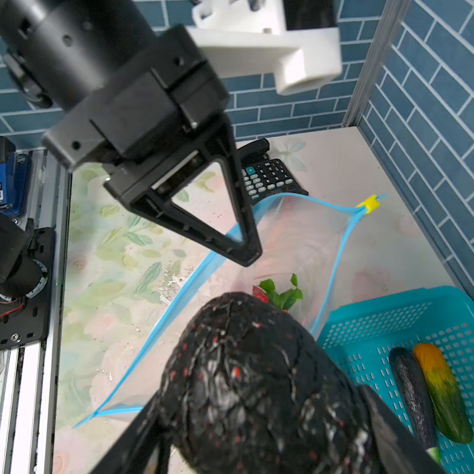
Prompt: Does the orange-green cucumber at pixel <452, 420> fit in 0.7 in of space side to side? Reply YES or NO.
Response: NO

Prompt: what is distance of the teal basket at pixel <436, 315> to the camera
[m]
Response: Close to 0.427 m.

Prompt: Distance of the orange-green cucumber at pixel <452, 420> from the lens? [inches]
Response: Maybe 14.8 in.

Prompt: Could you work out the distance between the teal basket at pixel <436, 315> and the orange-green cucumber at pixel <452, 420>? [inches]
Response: That's roughly 5.4 in.

